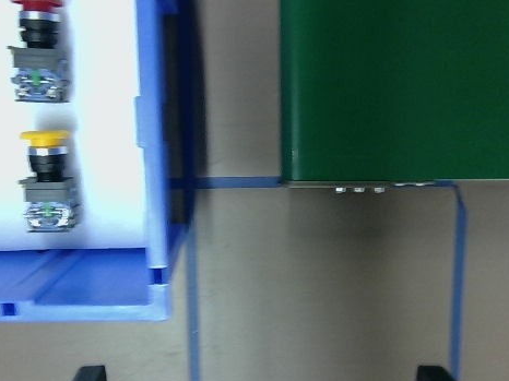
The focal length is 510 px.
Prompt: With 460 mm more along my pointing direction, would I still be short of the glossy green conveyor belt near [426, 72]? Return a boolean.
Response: false

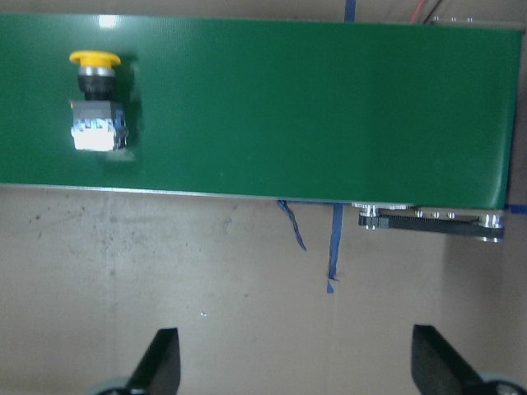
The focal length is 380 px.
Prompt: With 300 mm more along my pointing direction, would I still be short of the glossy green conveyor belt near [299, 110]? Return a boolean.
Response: false

